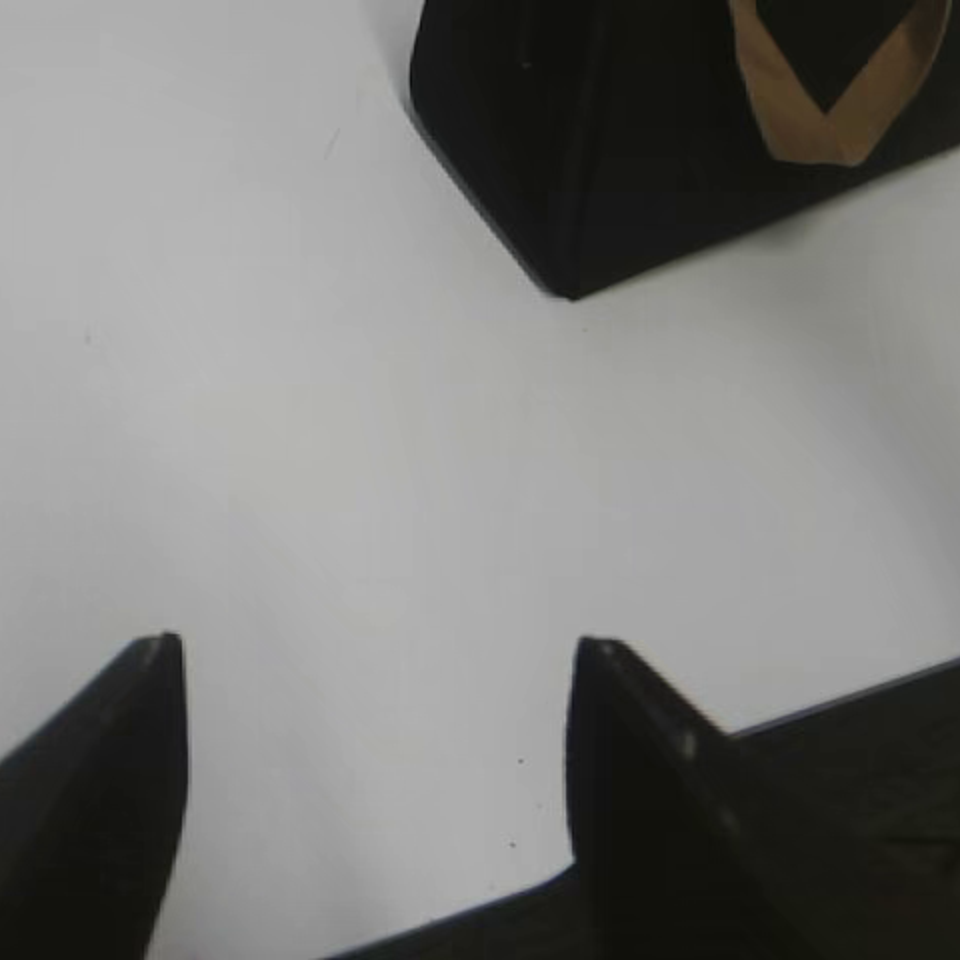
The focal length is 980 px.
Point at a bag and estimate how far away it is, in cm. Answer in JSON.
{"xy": [625, 135], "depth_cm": 37.1}
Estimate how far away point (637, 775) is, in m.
0.09
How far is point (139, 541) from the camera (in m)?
0.37
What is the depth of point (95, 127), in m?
0.49
